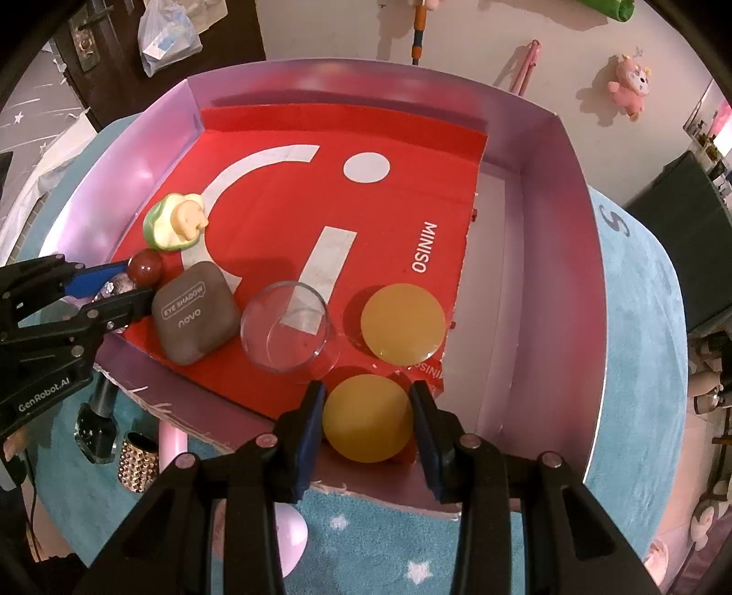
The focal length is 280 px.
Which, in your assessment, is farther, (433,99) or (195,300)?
(433,99)

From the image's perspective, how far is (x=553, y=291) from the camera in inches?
4.50

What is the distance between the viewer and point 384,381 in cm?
11.6

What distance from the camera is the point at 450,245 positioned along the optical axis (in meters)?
0.154

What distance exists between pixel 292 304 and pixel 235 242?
0.085 m

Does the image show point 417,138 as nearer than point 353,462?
No

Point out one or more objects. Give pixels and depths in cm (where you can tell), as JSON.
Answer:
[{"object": "dark bottle", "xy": [99, 424]}, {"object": "teal mat", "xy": [641, 320]}, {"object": "clear cup", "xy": [286, 332]}, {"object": "yellow ball", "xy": [366, 417], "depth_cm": 10.8}, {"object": "tray", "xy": [590, 238], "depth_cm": 8.8}]

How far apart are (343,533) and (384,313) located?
11.2 cm

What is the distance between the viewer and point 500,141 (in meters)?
0.158

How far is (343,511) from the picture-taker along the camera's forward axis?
0.114m

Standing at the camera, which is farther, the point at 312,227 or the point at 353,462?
the point at 312,227

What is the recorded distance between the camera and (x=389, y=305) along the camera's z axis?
126 millimetres

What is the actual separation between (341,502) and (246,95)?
0.980 feet

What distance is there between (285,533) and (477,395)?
0.374 feet

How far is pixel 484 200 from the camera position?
0.562 feet

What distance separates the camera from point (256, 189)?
0.173m

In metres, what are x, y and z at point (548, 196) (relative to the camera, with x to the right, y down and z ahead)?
(0.110, -0.073, 0.132)

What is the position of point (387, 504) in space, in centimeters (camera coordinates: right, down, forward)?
(0.7, 6.5, 8.2)
